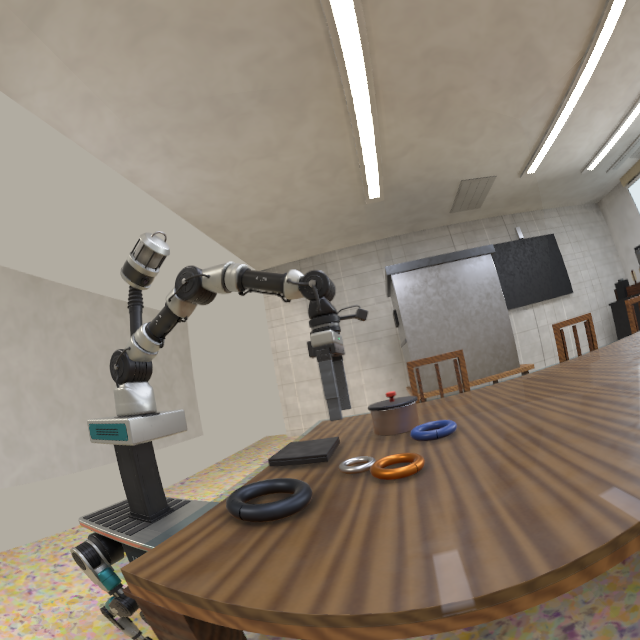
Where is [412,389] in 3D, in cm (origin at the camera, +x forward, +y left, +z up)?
(206.3, -67.9, -51.0)

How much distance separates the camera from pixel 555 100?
185.0 cm

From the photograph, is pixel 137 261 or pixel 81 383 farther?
pixel 81 383

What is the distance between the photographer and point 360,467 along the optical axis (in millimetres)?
598

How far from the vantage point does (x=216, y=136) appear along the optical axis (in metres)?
2.223

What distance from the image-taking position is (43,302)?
123.07 inches

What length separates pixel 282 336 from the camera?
5.364 meters

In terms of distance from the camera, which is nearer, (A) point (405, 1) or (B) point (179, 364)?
(A) point (405, 1)

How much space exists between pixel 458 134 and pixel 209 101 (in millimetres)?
2569

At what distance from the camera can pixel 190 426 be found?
6.148m

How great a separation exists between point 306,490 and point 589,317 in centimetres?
266.2

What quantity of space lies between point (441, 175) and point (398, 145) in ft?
3.244

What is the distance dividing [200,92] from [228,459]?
4380 millimetres

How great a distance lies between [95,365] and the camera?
3997 mm

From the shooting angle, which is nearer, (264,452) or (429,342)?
(429,342)

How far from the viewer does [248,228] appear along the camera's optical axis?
401.8 cm

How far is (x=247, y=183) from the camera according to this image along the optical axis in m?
3.028

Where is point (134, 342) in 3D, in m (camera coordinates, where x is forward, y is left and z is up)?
(0.755, 0.547, -0.066)

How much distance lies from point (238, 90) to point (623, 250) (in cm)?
735.3

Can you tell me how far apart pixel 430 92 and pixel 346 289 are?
3.601 meters

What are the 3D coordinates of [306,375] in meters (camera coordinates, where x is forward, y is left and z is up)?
(5.161, 0.238, -0.979)

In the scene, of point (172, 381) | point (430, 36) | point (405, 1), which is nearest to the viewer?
point (405, 1)

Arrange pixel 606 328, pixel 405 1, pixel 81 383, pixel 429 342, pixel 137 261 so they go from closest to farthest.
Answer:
1. pixel 137 261
2. pixel 405 1
3. pixel 429 342
4. pixel 81 383
5. pixel 606 328
